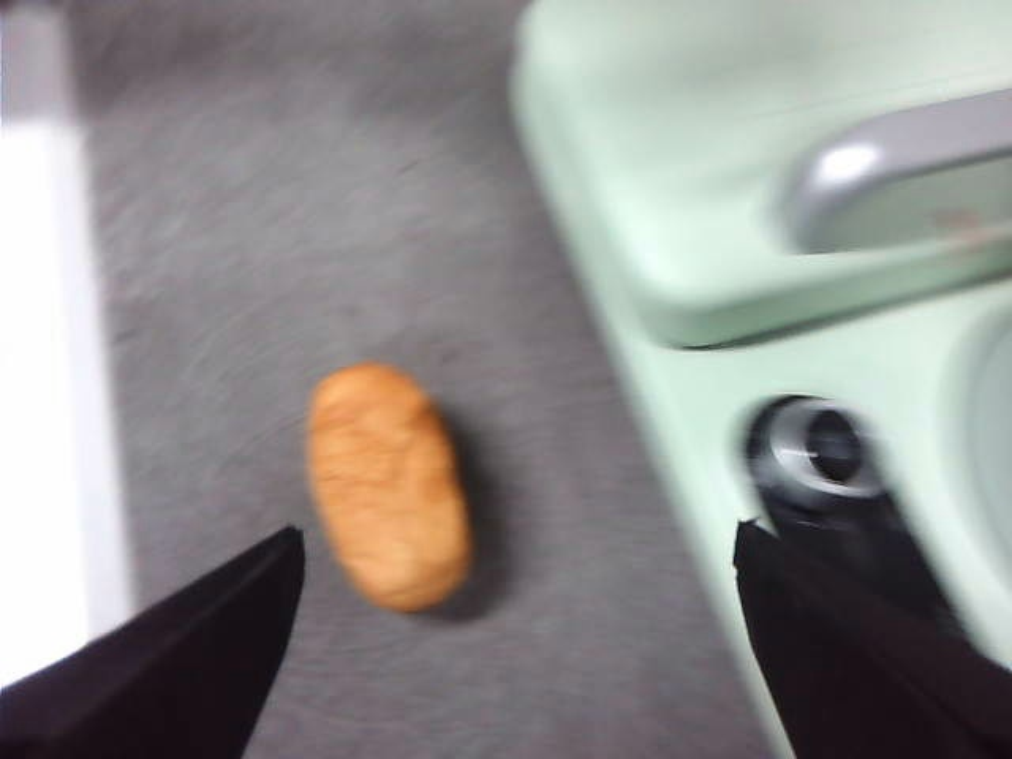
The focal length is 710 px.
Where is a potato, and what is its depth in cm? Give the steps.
Position in the image: (391, 509)
Opposite edges: (356, 366), (416, 608)
Apparent span = √((416 − 356)² + (608 − 366)²) = 249 px
Real span ≈ 9.2 cm
Distance from the camera = focal length × real span ÷ apparent span = 710 × 9.2 ÷ 249 = 26.2 cm
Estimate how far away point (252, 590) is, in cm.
10.2
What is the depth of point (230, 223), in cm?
34.8
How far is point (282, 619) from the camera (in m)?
0.112
